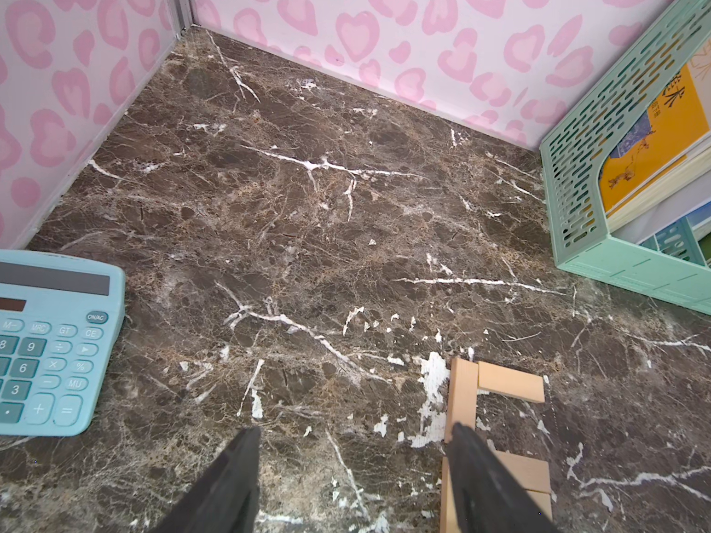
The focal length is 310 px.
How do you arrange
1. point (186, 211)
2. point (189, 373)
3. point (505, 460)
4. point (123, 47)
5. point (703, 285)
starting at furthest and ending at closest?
point (703, 285) > point (123, 47) > point (186, 211) > point (505, 460) > point (189, 373)

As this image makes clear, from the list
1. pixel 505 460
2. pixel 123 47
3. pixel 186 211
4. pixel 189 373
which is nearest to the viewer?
pixel 189 373

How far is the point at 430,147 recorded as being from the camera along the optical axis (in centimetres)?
52.4

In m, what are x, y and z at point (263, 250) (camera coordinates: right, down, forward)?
(-0.115, -0.019, 0.382)

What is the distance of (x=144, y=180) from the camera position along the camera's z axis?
384 mm

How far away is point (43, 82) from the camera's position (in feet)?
1.106

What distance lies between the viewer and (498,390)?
1.211ft

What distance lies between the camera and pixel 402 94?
0.557 metres

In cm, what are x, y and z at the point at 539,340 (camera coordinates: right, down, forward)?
(25.2, 9.5, 42.3)

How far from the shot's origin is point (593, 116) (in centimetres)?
48.0

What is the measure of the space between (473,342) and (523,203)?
26.4 centimetres

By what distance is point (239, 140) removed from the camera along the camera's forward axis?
440 mm

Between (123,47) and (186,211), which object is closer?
(186,211)

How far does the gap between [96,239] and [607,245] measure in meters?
0.633

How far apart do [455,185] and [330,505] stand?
1.431 feet

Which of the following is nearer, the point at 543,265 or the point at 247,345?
the point at 247,345

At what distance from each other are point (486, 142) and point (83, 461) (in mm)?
669

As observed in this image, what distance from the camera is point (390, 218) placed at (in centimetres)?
44.7

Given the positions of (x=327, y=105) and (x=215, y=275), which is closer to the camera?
(x=215, y=275)

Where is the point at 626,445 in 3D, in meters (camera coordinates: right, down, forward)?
(0.344, 0.213, 0.391)

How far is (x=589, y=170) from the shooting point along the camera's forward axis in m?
0.464

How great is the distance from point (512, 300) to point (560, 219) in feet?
0.553

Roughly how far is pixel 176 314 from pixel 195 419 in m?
0.103
